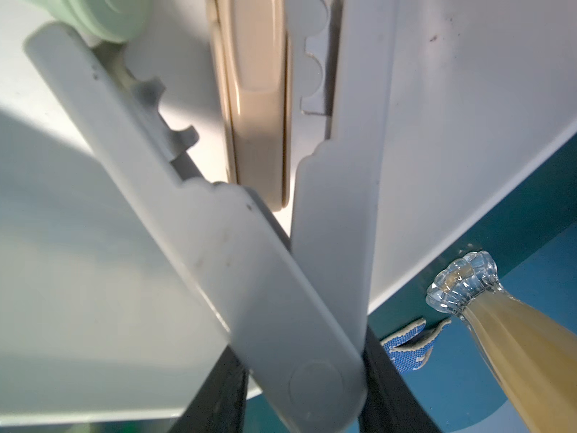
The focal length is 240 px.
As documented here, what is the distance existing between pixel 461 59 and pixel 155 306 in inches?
8.01

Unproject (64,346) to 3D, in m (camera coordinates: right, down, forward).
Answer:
(-0.088, 0.047, 0.096)

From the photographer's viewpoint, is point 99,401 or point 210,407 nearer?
point 210,407

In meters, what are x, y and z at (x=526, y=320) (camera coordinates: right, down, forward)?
(0.230, 0.094, 0.236)

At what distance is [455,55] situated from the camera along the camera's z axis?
0.418 ft

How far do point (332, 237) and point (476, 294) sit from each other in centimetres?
29.8

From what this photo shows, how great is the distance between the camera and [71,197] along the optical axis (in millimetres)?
113

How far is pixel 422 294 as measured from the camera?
0.30 m

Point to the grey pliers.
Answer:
(245,261)

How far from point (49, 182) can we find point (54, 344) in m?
0.06

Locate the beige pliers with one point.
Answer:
[256,113]

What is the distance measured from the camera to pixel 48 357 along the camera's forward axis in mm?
91

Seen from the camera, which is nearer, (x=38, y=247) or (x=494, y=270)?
(x=38, y=247)

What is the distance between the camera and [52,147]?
100mm

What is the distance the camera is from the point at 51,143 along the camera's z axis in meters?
0.10

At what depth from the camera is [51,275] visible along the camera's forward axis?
104mm

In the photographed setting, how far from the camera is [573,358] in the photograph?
0.666ft

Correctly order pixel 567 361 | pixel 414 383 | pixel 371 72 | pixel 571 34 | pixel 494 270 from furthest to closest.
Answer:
pixel 414 383 → pixel 494 270 → pixel 567 361 → pixel 571 34 → pixel 371 72

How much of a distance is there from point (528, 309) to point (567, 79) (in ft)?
0.81
